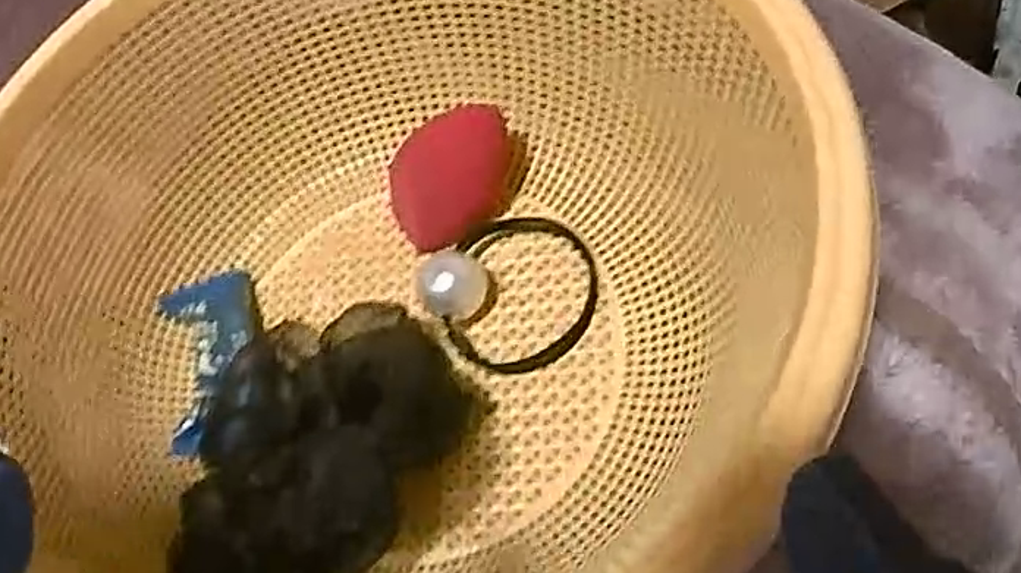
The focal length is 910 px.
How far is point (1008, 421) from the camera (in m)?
0.26
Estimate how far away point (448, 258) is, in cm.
29.9
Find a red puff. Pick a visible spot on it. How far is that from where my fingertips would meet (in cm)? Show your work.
Where the fingertips would meet: at (401, 471), depth ≈ 12.9 cm
Red puff: at (452, 169), depth ≈ 31.6 cm
Forward = object depth − fingertip depth = 31.6 − 12.9 = 18.7 cm
Right of the fingertips ≈ 1.9 cm
Down from the fingertips ≈ -5.5 cm
Distance = √(forward² + right² + down²) = √(18.7² + 1.9² + (-5.5)²) = 19.6 cm
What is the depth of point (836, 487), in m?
0.10
